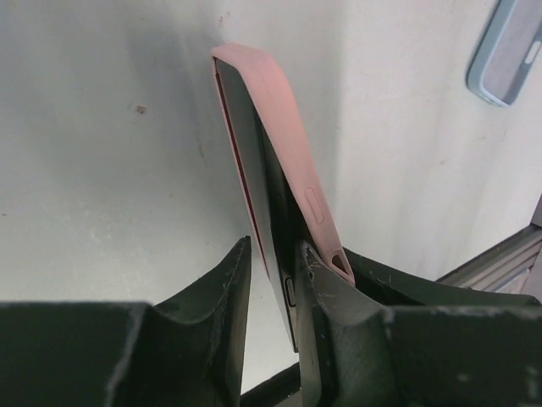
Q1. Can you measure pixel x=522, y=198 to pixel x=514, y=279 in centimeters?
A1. 18.9

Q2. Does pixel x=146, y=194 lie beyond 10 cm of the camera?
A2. yes

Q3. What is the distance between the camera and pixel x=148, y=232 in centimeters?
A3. 17.8

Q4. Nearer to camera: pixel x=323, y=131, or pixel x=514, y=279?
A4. pixel x=323, y=131

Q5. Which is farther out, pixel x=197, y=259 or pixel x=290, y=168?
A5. pixel x=197, y=259

